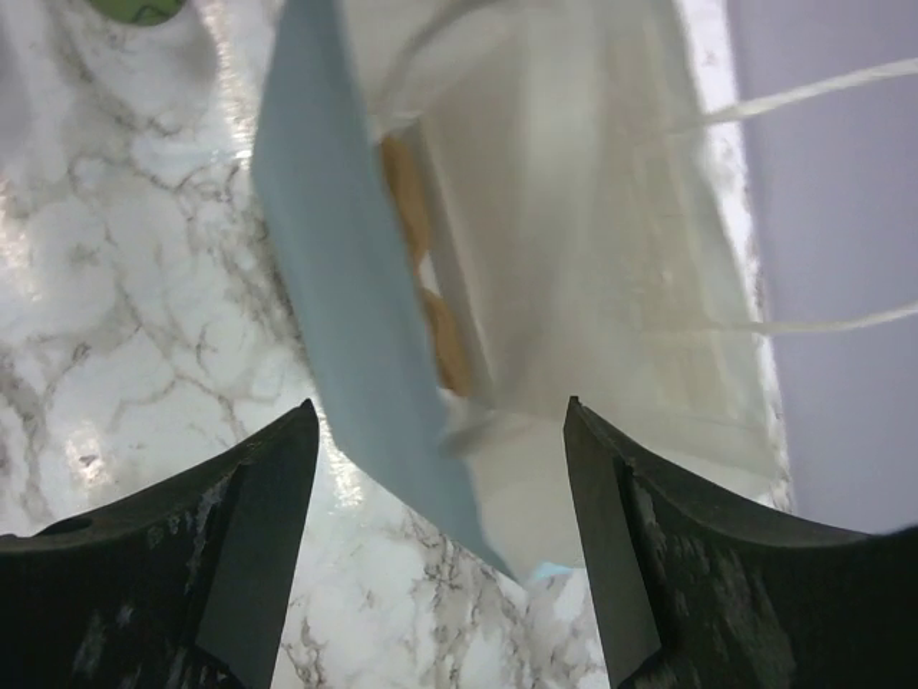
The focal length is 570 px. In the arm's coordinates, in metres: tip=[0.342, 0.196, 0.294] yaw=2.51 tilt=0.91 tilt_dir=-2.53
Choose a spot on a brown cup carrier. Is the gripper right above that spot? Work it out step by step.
Brown cup carrier: at (403, 178)
Going straight down, the gripper lands at: (307, 366)
Gap right in the image ≈ 0.065 m
Gap up in the image ≈ 0.132 m
Image right, in the arm's axes = (cos(yaw), sin(yaw)) = (cos(2.51), sin(2.51)) = (-0.807, 0.590)
Image up, in the arm's axes = (-sin(yaw), cos(yaw)) = (-0.590, -0.807)
Move = gap right · image right + gap up · image up = 0.065 · (-0.807, 0.590) + 0.132 · (-0.590, -0.807) = (-0.130, -0.068) m
Goal = tip + move = (0.342, 0.196) + (-0.130, -0.068) = (0.212, 0.128) m
Length of the move = √((-0.130)² + (-0.068)²) = 0.147 m
Lined up (within 0.02 m)? 0.147 ≥ 0.02, so no
